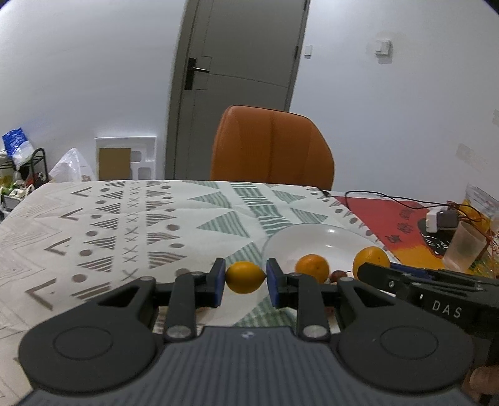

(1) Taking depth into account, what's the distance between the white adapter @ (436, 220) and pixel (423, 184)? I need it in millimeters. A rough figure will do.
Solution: Just about 336mm.
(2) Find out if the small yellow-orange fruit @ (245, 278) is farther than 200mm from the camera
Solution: No.
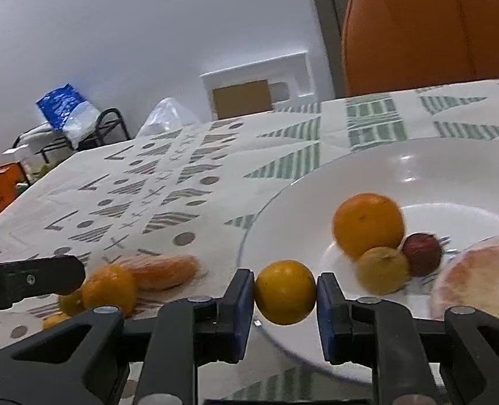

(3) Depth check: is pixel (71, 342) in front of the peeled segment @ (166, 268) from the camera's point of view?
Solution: Yes.
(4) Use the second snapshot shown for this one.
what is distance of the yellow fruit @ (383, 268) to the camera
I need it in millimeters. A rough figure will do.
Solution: The depth is 221mm.
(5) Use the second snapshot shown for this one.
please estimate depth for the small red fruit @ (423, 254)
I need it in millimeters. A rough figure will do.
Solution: Roughly 224mm.
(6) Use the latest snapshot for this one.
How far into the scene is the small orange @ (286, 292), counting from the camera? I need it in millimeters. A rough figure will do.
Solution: That's 124mm.
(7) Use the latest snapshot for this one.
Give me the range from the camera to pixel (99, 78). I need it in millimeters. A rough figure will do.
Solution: The camera is 1944mm from pixel (99, 78).
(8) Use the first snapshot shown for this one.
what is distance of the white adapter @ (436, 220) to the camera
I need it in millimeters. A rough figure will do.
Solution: Looks like 472mm.
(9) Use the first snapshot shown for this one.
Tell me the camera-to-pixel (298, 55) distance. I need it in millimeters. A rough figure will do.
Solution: I'd say 1481mm.
